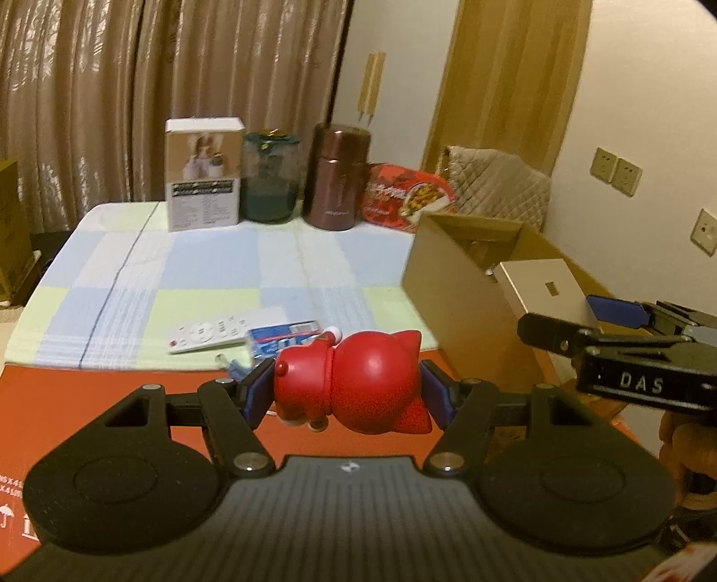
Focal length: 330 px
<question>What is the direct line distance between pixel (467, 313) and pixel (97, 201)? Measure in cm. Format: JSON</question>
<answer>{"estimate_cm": 161.6}</answer>
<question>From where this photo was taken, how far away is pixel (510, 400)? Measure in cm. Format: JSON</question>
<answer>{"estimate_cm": 9.0}</answer>
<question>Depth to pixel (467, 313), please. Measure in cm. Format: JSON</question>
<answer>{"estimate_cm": 35.6}</answer>
